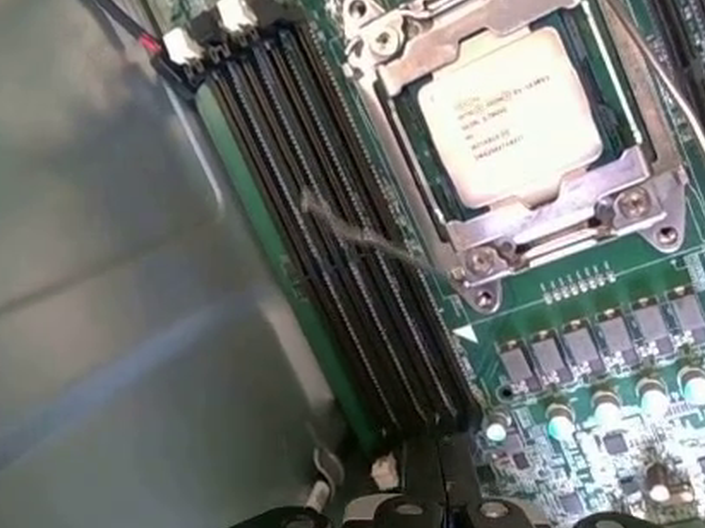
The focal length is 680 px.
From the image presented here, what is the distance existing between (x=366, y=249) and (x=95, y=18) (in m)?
0.10

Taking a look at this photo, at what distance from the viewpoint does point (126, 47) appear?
0.686ft

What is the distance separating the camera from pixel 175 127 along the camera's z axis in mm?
218

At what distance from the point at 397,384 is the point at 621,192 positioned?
3.74 inches

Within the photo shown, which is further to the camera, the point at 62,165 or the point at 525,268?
the point at 525,268

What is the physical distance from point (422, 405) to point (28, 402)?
0.13 m

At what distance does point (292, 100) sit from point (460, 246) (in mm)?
69

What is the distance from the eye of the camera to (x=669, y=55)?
174 mm

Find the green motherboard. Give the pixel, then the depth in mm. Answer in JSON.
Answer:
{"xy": [645, 354], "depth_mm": 199}

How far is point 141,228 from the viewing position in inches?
7.38

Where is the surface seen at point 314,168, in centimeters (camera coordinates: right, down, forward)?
(-1.2, -3.1, 21.9)

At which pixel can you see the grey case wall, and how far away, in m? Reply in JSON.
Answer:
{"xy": [9, 300], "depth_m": 0.143}

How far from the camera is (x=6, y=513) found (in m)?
0.13

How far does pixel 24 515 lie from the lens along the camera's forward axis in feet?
0.42

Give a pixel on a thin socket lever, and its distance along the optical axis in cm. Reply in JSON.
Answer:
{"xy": [690, 124], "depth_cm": 17.8}

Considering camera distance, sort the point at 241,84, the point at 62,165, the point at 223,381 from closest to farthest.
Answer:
1. the point at 62,165
2. the point at 223,381
3. the point at 241,84

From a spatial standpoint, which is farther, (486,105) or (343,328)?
(343,328)

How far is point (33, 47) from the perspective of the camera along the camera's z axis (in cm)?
17.5

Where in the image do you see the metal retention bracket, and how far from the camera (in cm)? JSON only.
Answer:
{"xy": [620, 210], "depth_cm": 18.5}

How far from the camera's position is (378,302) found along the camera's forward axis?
0.728ft

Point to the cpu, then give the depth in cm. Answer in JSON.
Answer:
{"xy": [512, 119], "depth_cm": 18.7}

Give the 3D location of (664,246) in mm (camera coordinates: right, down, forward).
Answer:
(90, -5, 189)
